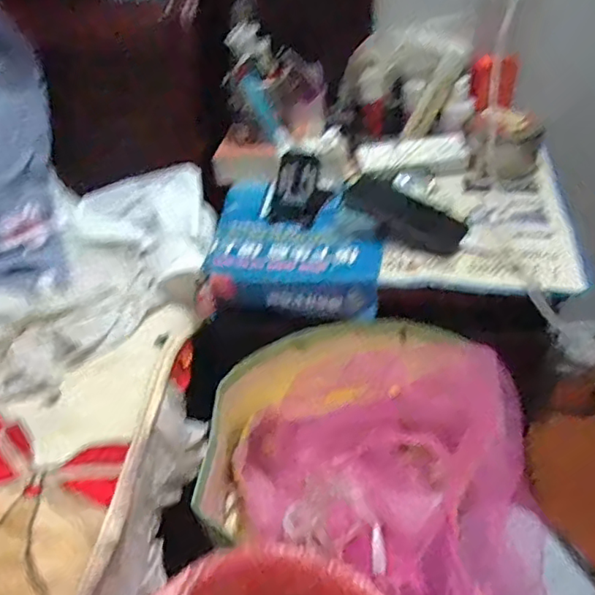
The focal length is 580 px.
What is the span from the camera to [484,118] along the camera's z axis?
83.8 cm

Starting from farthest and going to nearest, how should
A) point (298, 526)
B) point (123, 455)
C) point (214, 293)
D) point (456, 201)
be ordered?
point (456, 201) → point (214, 293) → point (123, 455) → point (298, 526)

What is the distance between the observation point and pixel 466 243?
710 mm

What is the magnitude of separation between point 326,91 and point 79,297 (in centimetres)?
50.6

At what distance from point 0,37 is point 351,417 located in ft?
2.40

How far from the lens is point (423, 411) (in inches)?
25.55

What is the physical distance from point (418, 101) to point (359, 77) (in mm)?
99

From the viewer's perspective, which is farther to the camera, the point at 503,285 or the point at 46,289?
the point at 46,289

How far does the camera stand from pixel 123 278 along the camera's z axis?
83.4 centimetres

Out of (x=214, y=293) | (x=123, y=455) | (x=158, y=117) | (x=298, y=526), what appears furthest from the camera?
(x=158, y=117)

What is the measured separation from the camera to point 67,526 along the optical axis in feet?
1.91

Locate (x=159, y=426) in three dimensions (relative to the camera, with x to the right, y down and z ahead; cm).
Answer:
(-16.6, 15.6, 69.6)

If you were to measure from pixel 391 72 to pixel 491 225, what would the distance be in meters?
0.30

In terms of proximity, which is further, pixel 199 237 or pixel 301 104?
pixel 301 104

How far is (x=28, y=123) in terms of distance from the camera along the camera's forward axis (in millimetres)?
838

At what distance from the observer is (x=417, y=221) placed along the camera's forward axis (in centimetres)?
74.2

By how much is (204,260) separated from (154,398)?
0.19 m

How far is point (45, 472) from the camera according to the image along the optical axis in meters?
0.62

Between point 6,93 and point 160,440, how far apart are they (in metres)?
0.55

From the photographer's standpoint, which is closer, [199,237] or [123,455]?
[123,455]

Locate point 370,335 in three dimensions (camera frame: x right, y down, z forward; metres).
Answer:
(0.089, 0.046, 0.696)

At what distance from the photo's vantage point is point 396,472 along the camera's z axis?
2.087 ft

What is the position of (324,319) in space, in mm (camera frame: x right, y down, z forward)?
(34, 28, 719)
